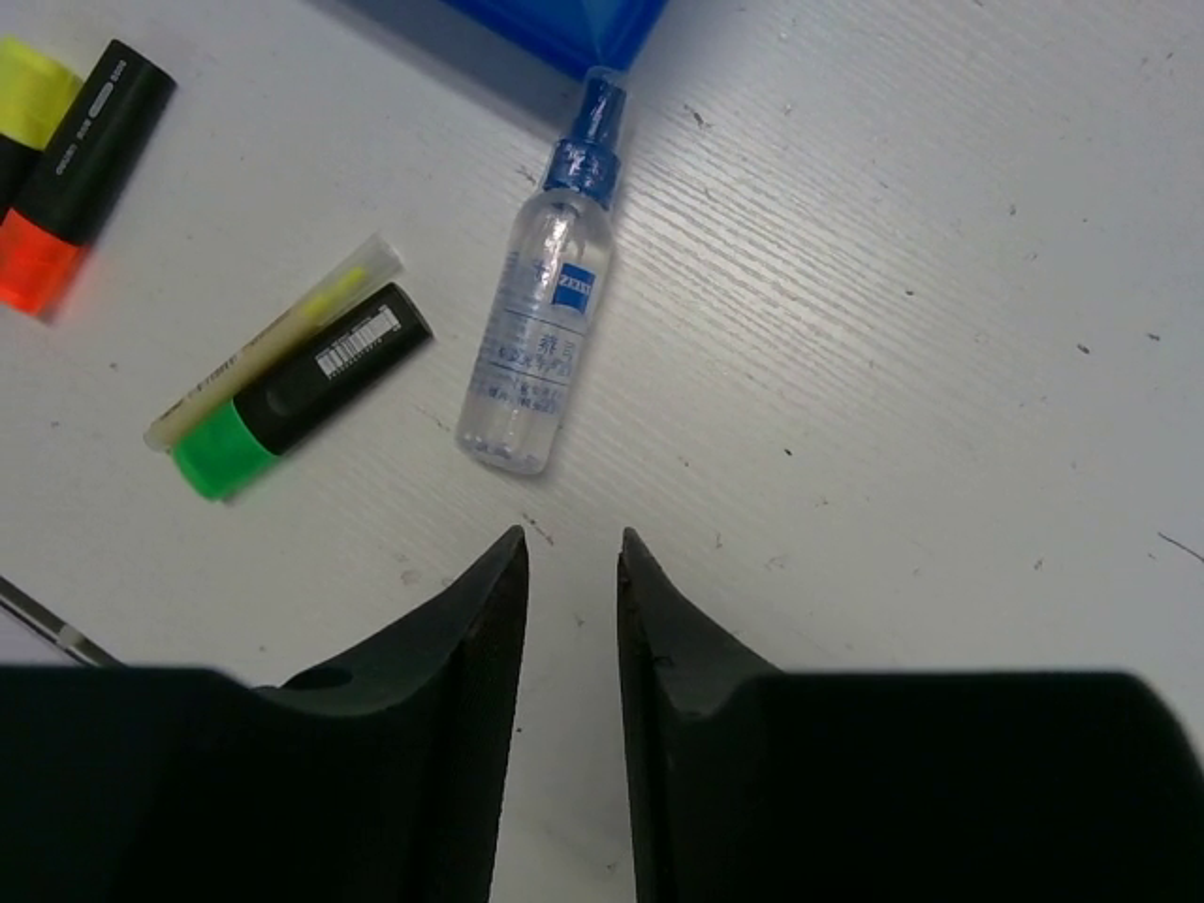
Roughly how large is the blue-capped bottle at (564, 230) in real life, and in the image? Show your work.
Actual span ≈ 13.1 cm
Edges: (500, 466), (609, 70)
Span in the image = √((609 − 500)² + (466 − 70)²) = 411 px
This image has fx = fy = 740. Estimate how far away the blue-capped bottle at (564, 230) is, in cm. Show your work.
Distance from the camera = focal length × actual span ÷ span in the image = 740 × 13.1 ÷ 411 = 23.6 cm
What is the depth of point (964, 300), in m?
0.245
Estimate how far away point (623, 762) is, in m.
0.272
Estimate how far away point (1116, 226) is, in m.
0.238
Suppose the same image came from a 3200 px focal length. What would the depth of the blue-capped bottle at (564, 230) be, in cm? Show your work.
Distance from the camera = focal length × actual span ÷ span in the image = 3200 × 13.1 ÷ 411 = 102.0 cm
